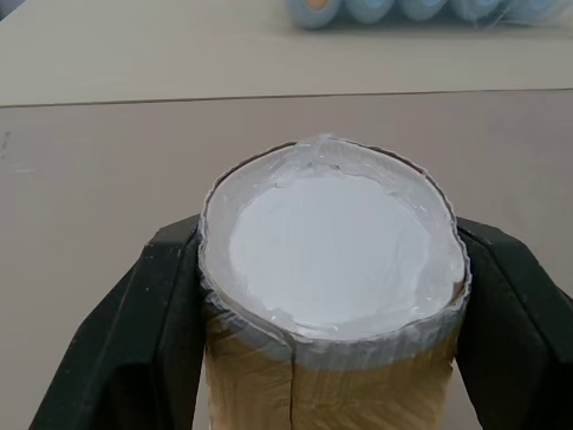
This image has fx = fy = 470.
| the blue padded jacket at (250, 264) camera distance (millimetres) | no blue padded jacket in this image |
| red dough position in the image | not in frame |
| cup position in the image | (331, 328) |
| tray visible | no |
